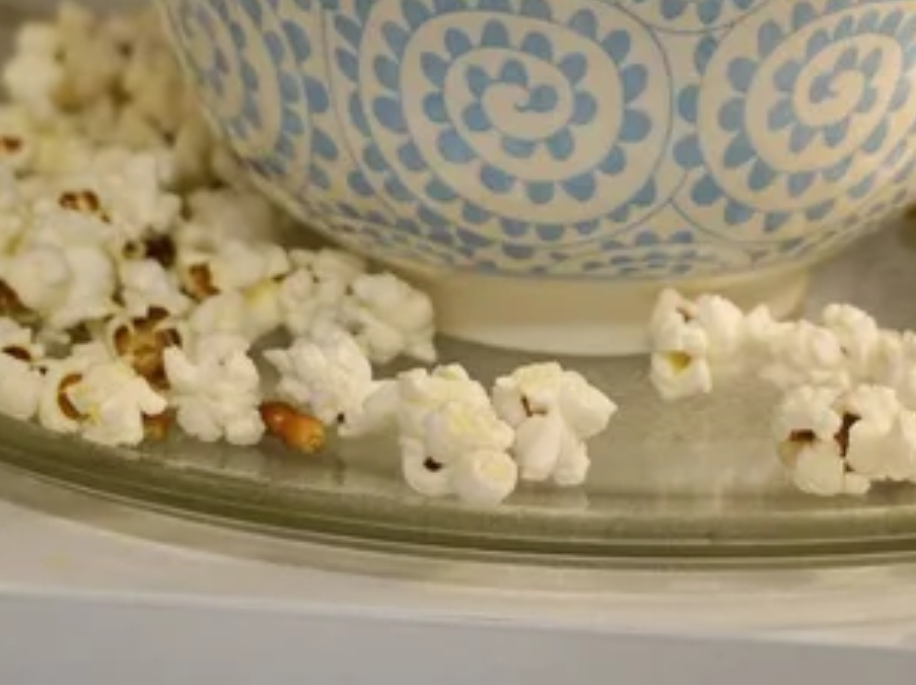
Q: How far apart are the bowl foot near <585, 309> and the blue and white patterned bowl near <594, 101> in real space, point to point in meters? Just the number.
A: 0.048
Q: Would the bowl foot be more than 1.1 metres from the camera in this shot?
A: no
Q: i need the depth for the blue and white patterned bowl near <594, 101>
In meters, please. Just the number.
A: 0.524
